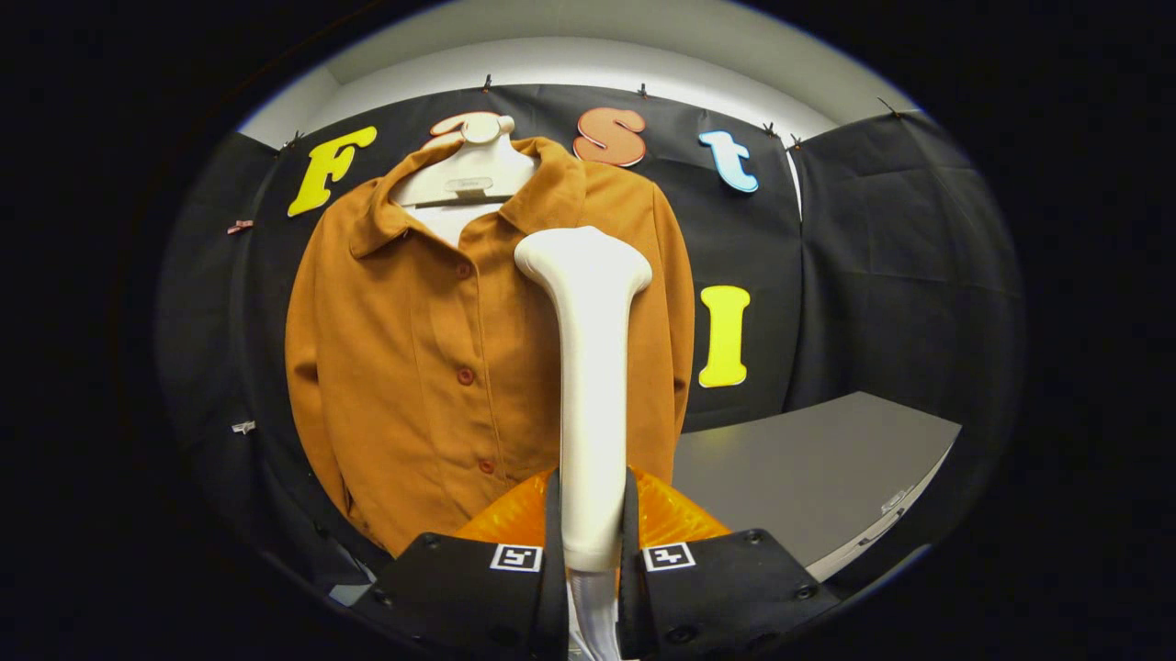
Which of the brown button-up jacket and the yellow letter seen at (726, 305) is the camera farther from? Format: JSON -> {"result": "yellow letter"}
